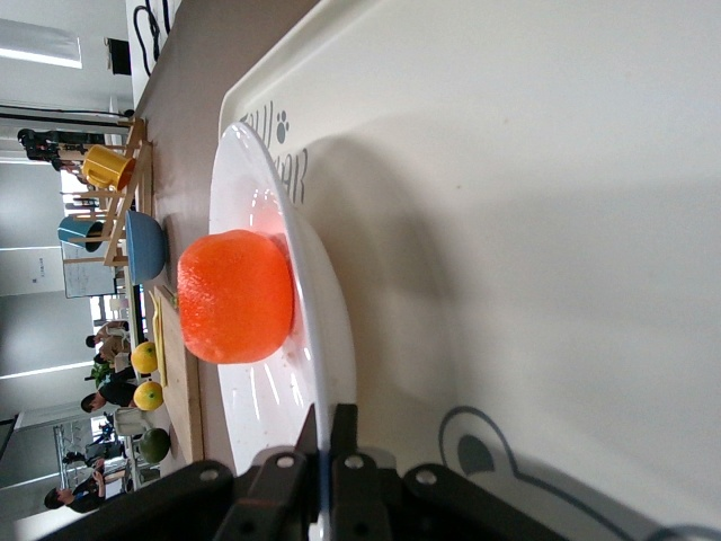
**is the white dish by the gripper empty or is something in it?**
It's not empty, there's a rounded orange-red object in it.

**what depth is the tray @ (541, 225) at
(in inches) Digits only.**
4.3

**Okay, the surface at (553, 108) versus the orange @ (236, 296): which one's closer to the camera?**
surface at (553, 108)

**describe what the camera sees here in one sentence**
A sideways view of a black gripper at the rim of a white dish holding an orange-red fruit-like object, on a pale tray, with a wooden rack, a blue bowl, more fruit and people in the background.

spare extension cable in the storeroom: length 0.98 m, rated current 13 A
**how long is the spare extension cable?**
0.98 m long

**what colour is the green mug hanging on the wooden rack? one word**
Yellow

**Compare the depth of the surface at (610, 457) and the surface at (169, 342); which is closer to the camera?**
surface at (610, 457)

